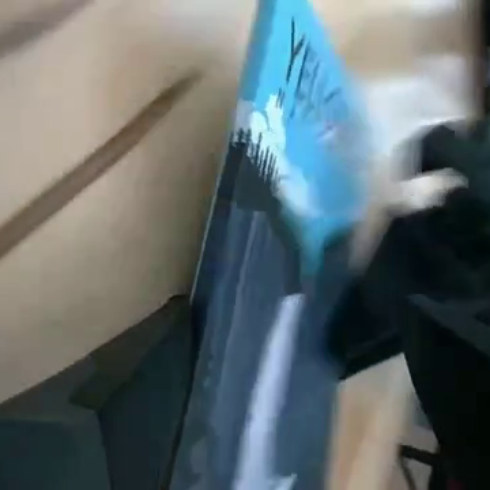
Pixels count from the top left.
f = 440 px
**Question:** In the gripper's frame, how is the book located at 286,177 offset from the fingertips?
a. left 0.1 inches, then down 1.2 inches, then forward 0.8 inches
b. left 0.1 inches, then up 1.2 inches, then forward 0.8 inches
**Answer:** b.

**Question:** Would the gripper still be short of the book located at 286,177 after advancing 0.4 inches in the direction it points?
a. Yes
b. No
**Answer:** a.

